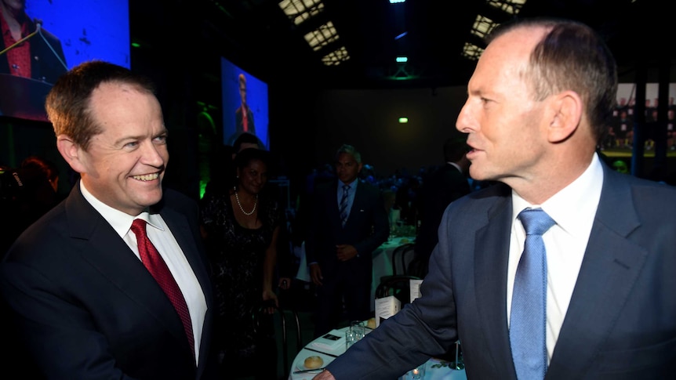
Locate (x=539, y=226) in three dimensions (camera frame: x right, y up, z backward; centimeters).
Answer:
(51, -9, -103)

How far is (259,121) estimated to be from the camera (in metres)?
10.0

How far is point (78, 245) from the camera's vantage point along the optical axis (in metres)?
1.14

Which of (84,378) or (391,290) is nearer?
(84,378)

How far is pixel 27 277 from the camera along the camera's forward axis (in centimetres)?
104

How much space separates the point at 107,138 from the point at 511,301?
1186mm

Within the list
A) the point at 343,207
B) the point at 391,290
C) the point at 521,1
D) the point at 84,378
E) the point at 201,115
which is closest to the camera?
the point at 84,378

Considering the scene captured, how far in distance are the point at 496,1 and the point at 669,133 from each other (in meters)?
6.02

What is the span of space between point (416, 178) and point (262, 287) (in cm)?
648

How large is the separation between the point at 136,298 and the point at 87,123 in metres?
0.51

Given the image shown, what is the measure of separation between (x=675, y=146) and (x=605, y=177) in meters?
13.7

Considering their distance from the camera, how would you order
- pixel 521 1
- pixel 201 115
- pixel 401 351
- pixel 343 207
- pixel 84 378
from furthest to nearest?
pixel 521 1
pixel 201 115
pixel 343 207
pixel 401 351
pixel 84 378

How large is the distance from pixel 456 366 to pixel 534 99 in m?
1.40

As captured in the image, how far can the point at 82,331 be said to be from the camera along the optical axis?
1045 mm

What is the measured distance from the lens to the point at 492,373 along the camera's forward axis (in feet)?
3.39

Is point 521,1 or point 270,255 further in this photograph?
point 521,1

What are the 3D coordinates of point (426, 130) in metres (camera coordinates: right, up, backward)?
(3.57, 2.41, -16.34)

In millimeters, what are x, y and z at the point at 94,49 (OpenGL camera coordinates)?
(-2457, 1416, -4070)

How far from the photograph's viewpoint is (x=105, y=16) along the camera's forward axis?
13.8ft

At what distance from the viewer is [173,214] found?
160 centimetres

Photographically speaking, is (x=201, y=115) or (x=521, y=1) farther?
(x=521, y=1)

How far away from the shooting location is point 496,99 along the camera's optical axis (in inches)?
39.0

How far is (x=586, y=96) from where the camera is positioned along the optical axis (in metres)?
0.95
